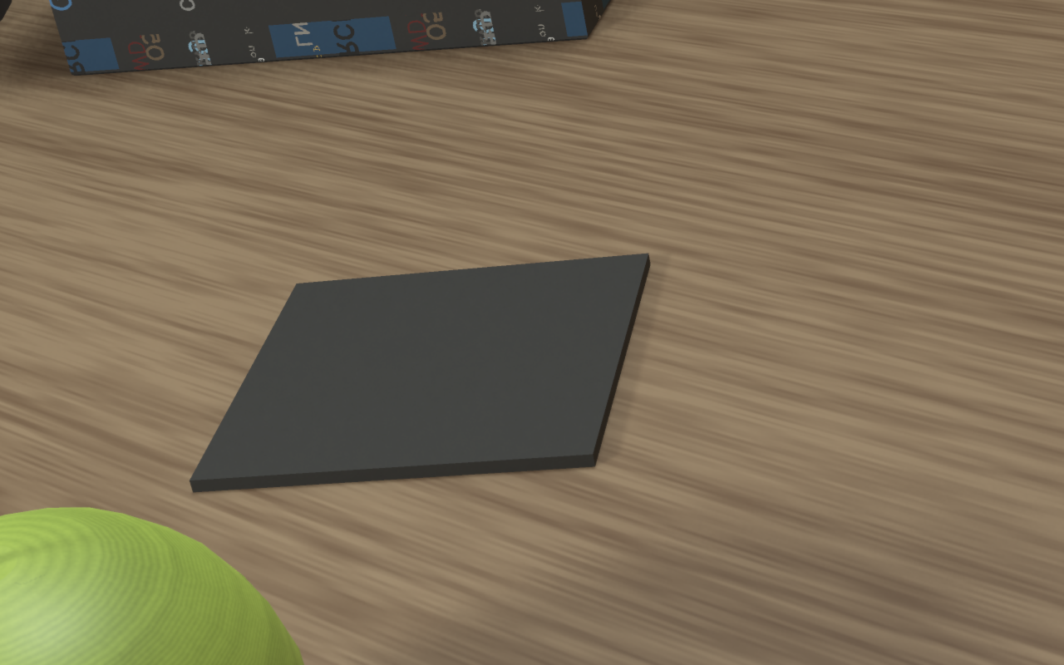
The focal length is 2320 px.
Q1. Say the depth of the tile near column 432, row 376.
A1. 19.5 inches

Q2. Find the distance between point column 51, row 611 and the camera.
A2. 12.3 inches

Q3. the depth at point column 923, row 413?
A3. 17.8 inches

